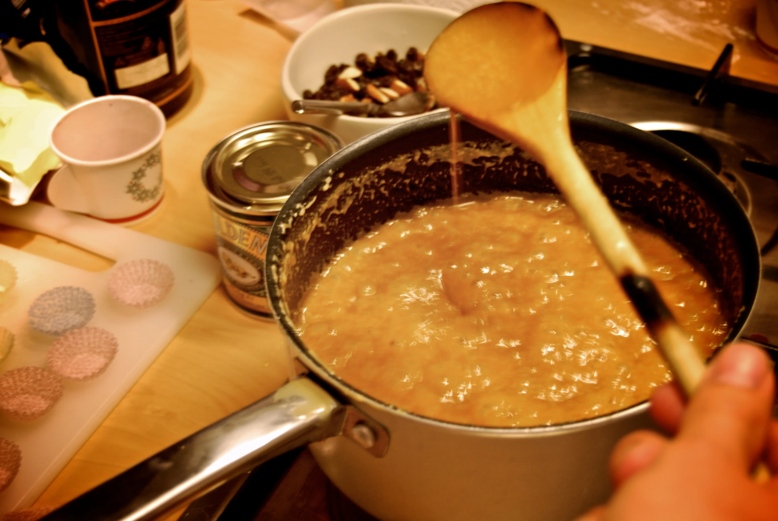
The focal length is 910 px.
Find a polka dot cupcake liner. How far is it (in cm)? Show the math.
Position in the image: (82, 353)
Opposite edges: (48, 364), (117, 342)
Apparent size = √((117 - 48)² + (364 - 342)²) = 72 px
Real size ≈ 4.0 cm
Depth = focal length · real size / apparent size = 910 · 4.0 / 72 = 50.6 cm
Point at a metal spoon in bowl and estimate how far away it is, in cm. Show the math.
Position in the image: (366, 110)
Opposite edges: (292, 108), (427, 105)
Apparent size = √((427 - 292)² + (108 - 105)²) = 135 px
Real size ≈ 9.0 cm
Depth = focal length · real size / apparent size = 910 · 9.0 / 135 = 60.7 cm
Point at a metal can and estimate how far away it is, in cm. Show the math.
Position in the image: (257, 196)
Opposite edges: (227, 292), (280, 121)
Apparent size = √((280 - 227)² + (292 - 121)²) = 179 px
Real size ≈ 10.0 cm
Depth = focal length · real size / apparent size = 910 · 10.0 / 179 = 50.8 cm
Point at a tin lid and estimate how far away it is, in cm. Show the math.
Position in the image: (268, 162)
Opposite edges: (212, 182), (335, 137)
Apparent size = √((335 - 212)² + (182 - 137)²) = 131 px
Real size ≈ 7.4 cm
Depth = focal length · real size / apparent size = 910 · 7.4 / 131 = 51.4 cm
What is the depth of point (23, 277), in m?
0.55
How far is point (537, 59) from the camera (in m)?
0.42
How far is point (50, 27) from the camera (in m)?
0.61
